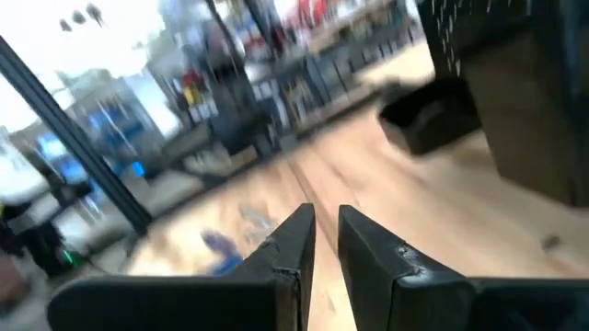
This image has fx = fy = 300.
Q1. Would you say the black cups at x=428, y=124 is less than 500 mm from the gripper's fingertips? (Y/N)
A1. Y

